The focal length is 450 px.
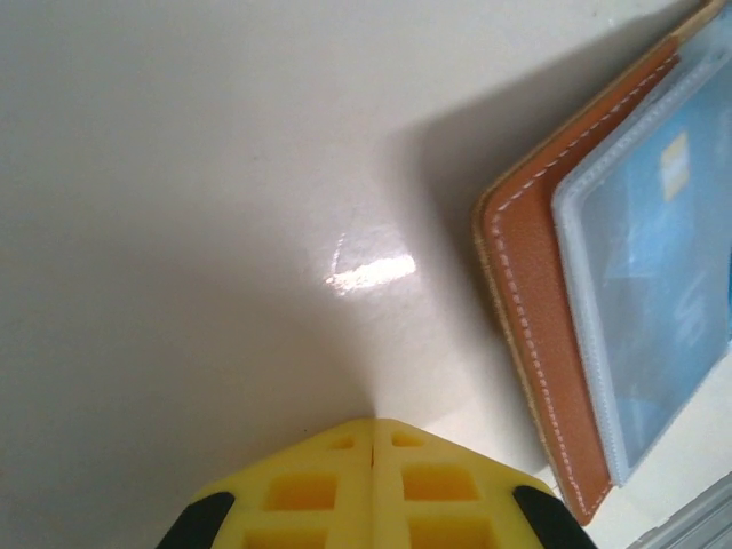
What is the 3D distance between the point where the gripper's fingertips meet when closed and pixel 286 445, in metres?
0.019

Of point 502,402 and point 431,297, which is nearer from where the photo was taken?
point 431,297

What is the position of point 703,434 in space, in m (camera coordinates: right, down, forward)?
(0.136, 0.065, 0.180)

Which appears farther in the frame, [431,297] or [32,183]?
[431,297]

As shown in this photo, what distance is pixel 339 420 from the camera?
0.290 feet

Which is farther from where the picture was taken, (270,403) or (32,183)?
(270,403)

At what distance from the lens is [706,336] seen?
122 mm

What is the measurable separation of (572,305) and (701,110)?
0.150 feet

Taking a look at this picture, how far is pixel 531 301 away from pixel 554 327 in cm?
1.0

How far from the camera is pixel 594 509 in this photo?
4.79 inches

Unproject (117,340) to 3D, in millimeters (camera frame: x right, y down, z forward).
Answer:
(-36, 10, 64)

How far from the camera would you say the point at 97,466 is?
0.069 meters

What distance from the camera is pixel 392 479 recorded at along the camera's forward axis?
0.216 ft

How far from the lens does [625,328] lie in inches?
3.79

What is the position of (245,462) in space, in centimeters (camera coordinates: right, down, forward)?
(-2.2, 3.4, 8.2)

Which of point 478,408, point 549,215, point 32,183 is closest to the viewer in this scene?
point 32,183

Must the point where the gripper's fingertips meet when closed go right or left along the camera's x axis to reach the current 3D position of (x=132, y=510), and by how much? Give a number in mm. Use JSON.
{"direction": "left", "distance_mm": 41}

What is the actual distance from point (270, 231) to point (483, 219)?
3.3cm

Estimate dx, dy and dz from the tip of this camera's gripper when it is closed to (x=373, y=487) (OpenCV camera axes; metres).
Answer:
(-0.001, -0.004, -0.030)

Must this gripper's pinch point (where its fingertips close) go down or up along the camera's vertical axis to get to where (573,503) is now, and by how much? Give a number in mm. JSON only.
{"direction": "down", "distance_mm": 25}

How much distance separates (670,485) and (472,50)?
0.645 feet

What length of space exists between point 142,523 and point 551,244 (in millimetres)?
85

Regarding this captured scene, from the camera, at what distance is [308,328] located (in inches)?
3.06

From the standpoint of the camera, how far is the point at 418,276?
85mm

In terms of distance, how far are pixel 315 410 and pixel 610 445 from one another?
0.250 ft

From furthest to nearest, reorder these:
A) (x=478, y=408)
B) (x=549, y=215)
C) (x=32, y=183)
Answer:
(x=478, y=408) → (x=549, y=215) → (x=32, y=183)

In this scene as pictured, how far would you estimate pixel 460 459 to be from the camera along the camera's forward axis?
0.072m
